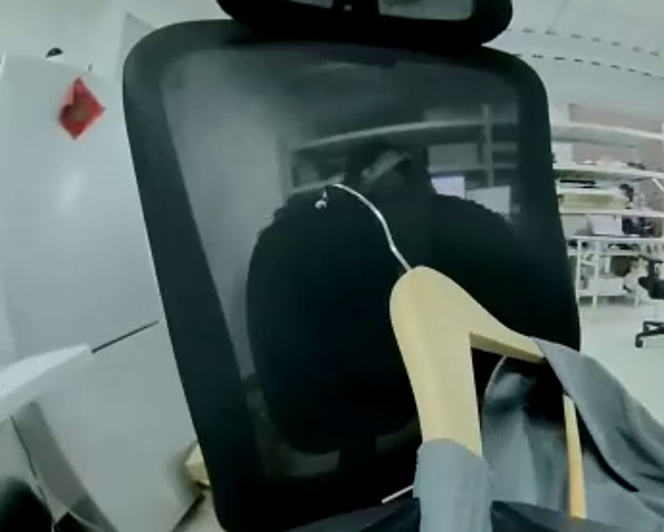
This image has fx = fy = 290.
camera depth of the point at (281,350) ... 9.6 in
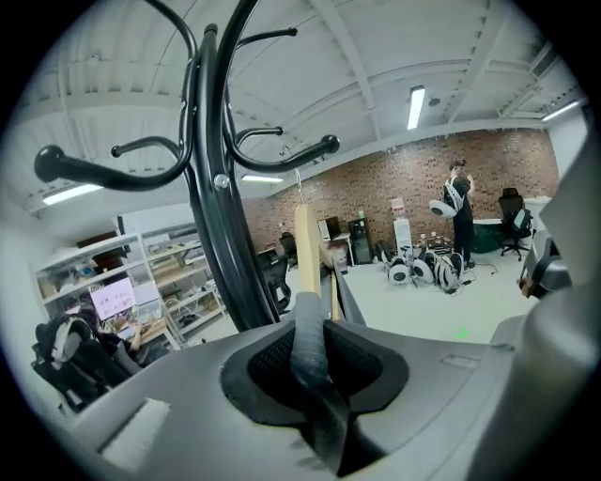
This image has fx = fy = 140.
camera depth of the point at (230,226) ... 4.4 in
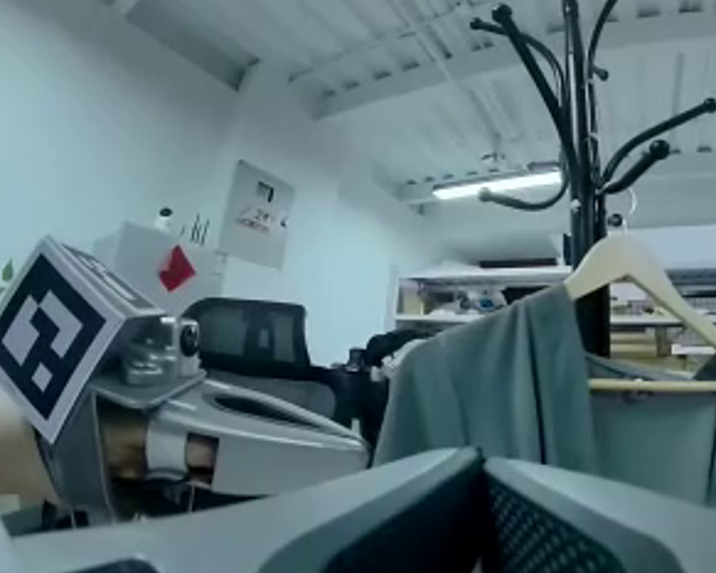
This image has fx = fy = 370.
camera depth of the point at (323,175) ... 107.9 in
